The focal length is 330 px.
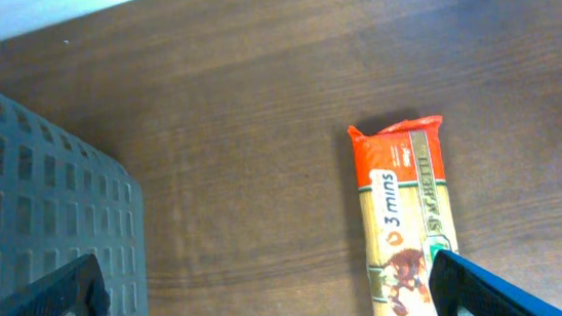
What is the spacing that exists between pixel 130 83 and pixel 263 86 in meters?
0.19

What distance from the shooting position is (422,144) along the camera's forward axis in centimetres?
33.3

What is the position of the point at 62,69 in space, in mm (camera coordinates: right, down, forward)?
(-325, -132, 476)

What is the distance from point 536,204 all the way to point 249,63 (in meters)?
0.35

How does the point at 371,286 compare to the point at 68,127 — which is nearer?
the point at 371,286

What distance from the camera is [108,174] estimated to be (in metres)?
0.32

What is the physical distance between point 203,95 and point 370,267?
0.925 ft

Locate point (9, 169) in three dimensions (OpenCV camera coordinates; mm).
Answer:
(-170, 7, 201)

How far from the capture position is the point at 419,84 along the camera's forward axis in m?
0.38

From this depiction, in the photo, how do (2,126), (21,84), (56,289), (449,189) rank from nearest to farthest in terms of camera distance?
(56,289)
(2,126)
(449,189)
(21,84)

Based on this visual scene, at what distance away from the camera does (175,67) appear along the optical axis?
44.4 centimetres

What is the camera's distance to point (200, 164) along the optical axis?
405 millimetres

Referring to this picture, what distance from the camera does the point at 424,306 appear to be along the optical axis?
299 mm

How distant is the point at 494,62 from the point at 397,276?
0.26 metres

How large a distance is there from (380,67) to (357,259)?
0.22 metres

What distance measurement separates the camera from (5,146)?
20.0 centimetres

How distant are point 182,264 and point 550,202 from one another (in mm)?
389

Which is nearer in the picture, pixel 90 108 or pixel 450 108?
pixel 450 108

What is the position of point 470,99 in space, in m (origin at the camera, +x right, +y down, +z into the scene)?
(0.208, -0.065, 0.371)

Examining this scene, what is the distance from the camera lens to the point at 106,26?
18.96 inches

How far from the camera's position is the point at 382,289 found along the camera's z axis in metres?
0.31

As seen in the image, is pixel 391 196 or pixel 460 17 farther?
pixel 460 17

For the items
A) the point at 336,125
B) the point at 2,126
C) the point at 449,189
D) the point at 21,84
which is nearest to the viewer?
the point at 2,126
